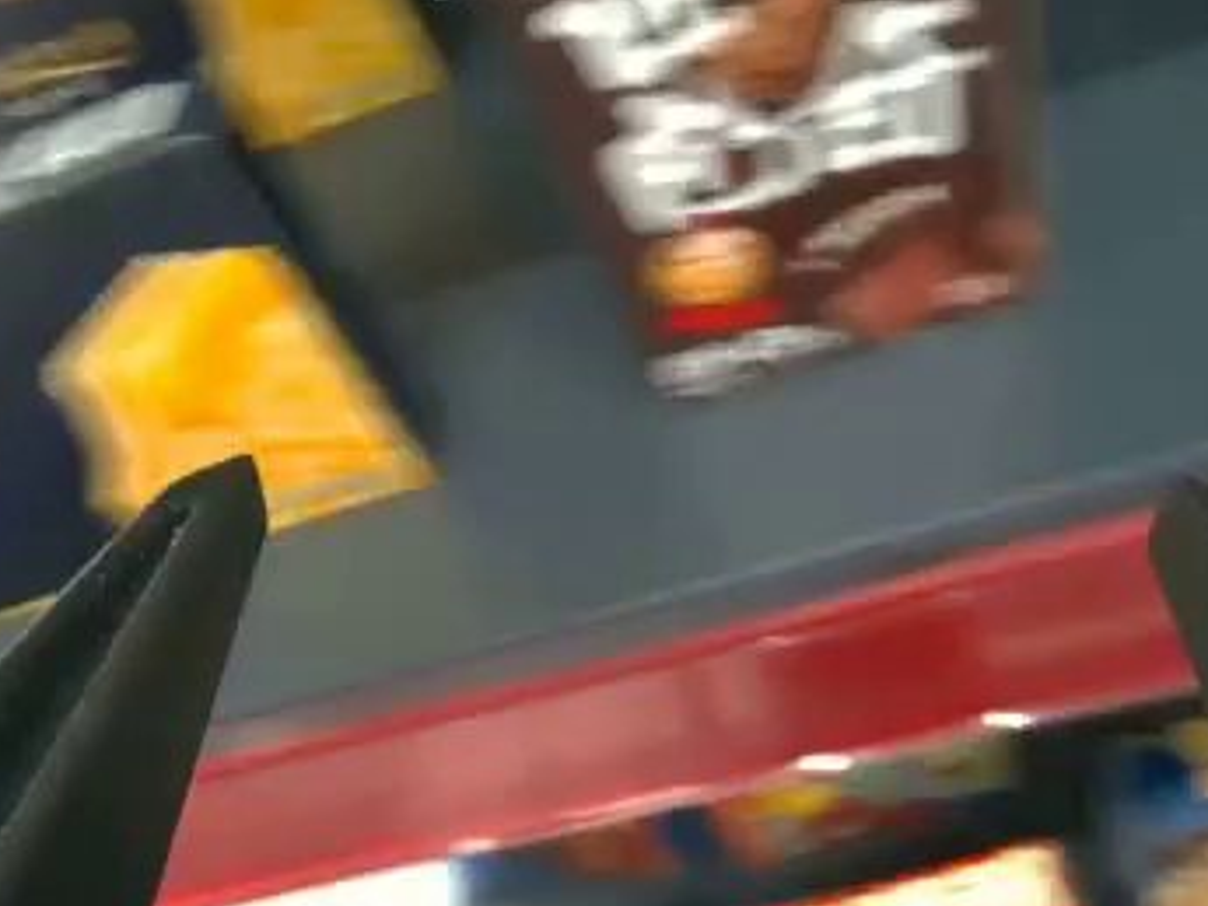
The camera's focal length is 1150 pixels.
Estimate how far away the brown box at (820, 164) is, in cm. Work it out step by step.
Real size ≈ 9.7 cm
Opposite edges: (561, 164), (1027, 164)
Size in the image = 1027 − 561 = 466 px
Depth = focal length × real size / size in the image = 1150 × 9.7 / 466 = 23.9 cm
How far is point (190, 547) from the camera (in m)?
0.111
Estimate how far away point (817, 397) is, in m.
0.274
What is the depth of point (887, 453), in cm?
25.8
